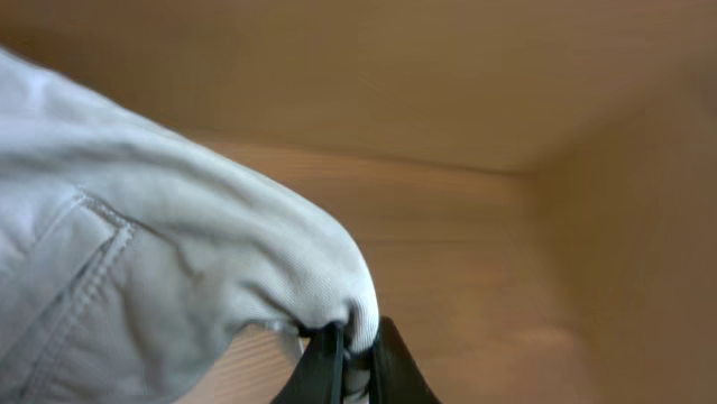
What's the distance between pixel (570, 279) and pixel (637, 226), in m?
Looks like 0.187 meters.
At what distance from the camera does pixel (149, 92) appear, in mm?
The depth is 435 millimeters.
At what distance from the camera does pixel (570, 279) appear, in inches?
About 32.4 inches.
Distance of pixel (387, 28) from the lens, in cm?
It's about 42.7 centimeters away.
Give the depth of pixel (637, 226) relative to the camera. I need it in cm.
I'd estimate 70.4 centimeters.
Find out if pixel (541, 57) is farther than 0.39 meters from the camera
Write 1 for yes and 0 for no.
1
